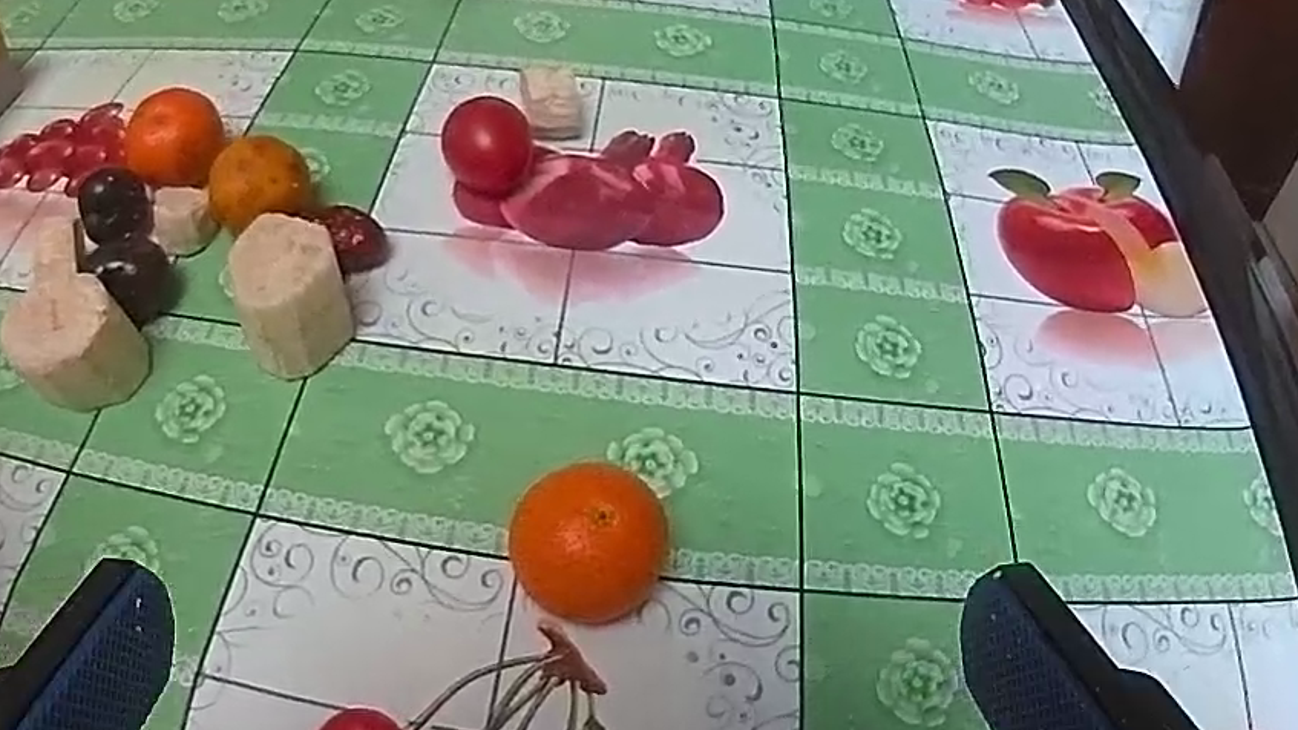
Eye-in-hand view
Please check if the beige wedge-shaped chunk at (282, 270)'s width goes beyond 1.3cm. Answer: yep
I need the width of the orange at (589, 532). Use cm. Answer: 3cm
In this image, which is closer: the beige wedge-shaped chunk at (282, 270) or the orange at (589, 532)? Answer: the orange
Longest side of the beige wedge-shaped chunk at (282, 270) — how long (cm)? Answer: 4cm
